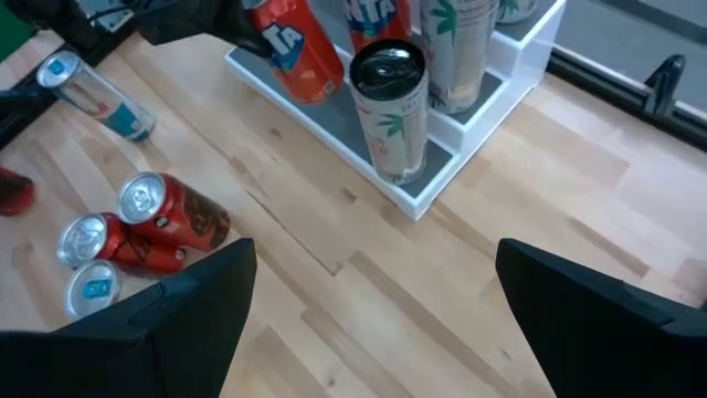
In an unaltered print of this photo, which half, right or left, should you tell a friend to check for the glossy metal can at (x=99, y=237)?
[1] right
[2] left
2
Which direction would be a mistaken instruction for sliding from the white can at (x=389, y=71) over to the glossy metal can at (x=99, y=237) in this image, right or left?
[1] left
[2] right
2
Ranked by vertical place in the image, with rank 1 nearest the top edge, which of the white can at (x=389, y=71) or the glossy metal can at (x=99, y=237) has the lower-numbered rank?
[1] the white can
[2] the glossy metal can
1
